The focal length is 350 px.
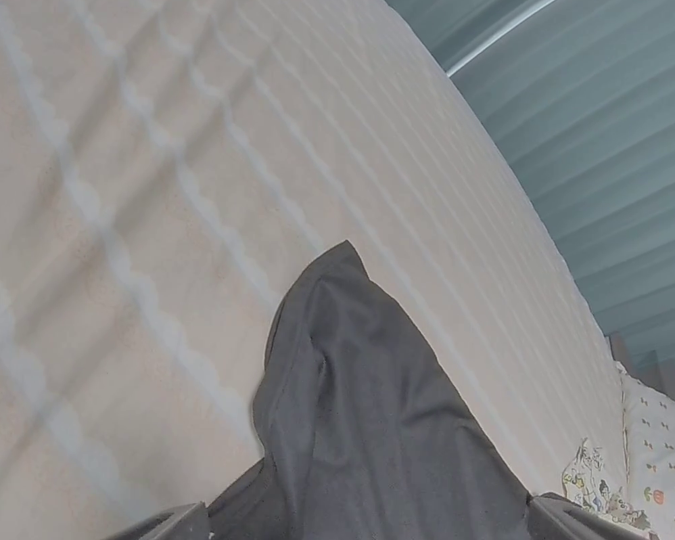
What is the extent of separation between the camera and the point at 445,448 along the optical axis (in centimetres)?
28.3

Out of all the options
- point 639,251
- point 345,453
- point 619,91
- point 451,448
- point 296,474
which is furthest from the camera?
point 639,251

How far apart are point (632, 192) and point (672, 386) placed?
91.9 cm

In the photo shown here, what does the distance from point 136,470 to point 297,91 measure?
1.331 feet

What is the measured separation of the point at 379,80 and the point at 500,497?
2.196ft

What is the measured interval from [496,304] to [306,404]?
0.400m

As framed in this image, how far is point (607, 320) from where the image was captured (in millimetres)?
1399

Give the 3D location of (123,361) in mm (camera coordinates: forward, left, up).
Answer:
(167, 115, -44)

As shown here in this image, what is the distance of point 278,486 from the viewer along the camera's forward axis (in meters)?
0.178

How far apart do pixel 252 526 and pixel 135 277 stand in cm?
15.6

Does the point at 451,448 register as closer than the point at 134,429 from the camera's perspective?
No

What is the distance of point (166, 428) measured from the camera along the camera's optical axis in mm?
164

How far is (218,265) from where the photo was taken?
234mm

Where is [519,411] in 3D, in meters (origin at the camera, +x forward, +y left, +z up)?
(0.422, -0.254, -0.191)

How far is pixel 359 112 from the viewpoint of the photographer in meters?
0.485

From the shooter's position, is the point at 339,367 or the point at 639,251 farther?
the point at 639,251

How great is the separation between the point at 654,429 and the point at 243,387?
1441 millimetres

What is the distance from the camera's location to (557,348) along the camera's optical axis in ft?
2.153

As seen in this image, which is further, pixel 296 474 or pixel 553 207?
pixel 553 207

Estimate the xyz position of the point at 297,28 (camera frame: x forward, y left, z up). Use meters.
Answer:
(0.496, 0.065, 0.370)

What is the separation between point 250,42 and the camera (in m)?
0.392

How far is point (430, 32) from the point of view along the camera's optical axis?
1313mm

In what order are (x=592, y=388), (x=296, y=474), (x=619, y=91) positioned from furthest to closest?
(x=619, y=91)
(x=592, y=388)
(x=296, y=474)
